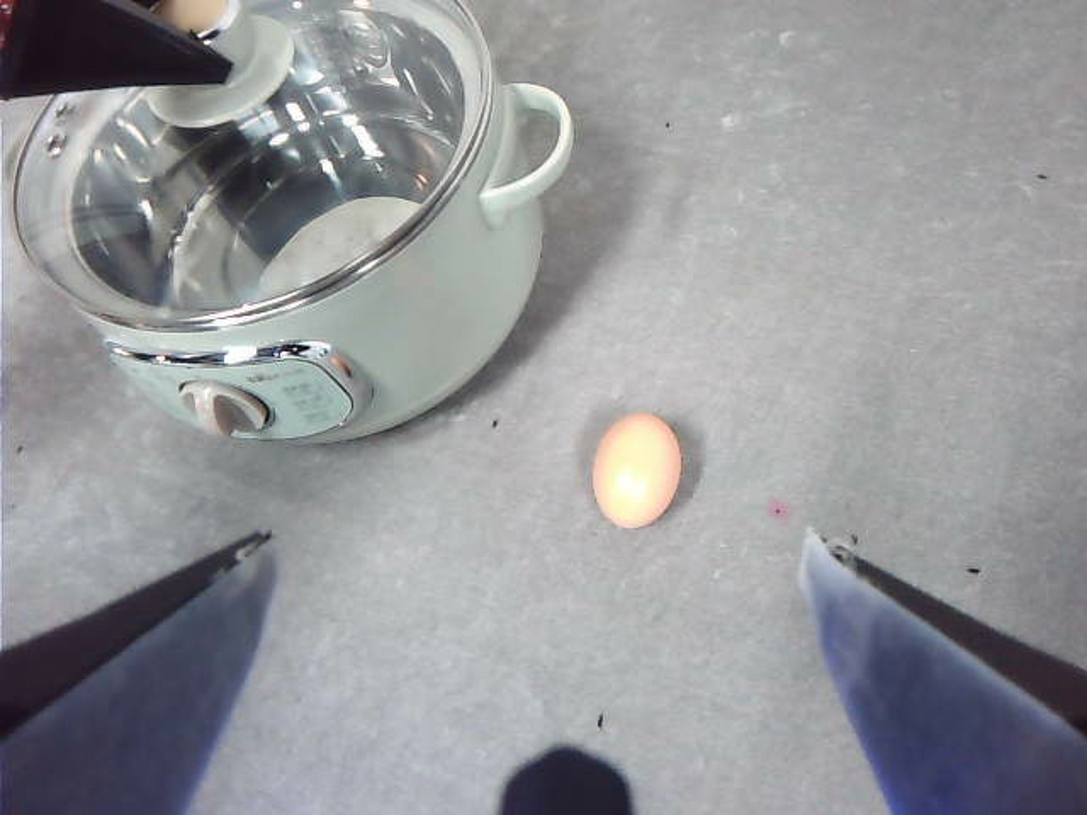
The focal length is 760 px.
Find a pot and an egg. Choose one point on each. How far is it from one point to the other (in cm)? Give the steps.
Pot: pixel (444, 308), depth ≈ 36.4 cm
Egg: pixel (636, 471), depth ≈ 36.7 cm
Gap in the image plane ≈ 12.0 cm
Depth gap = 36.7 − 36.4 = 0.3 cm
Straight-line distance = √(gap in the image plane² + depth gap²) = √(12.0² + 0.3²) = 12.0 cm
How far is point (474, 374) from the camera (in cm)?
44.6
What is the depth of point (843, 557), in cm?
12.4
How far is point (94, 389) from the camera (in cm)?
48.4
